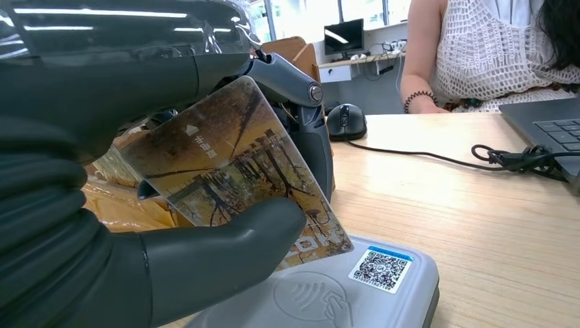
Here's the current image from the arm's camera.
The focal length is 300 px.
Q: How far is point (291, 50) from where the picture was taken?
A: Looks like 22 cm.
